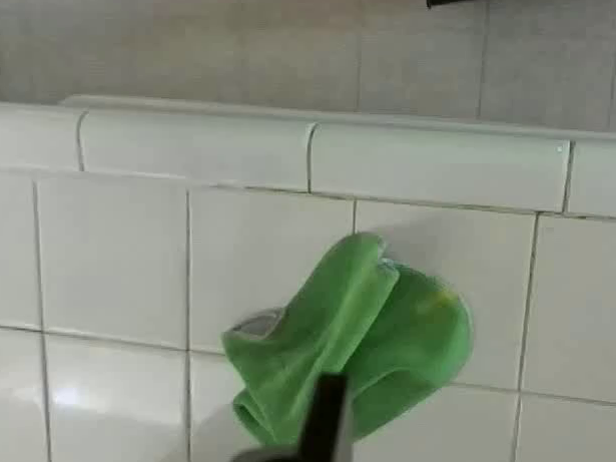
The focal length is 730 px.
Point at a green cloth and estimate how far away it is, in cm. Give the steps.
Position in the image: (372, 324)
Endpoints: (247, 428), (434, 279)
Size in pixels = sqrt((434 - 247)**2 + (428 - 279)**2) = 239 px
Actual size ~ 15.7 cm
Depth = focal length * actual size / size in pixels = 730 * 15.7 / 239 = 48.0 cm
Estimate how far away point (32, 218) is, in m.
0.51
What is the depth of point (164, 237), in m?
0.49
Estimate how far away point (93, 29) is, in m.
1.50
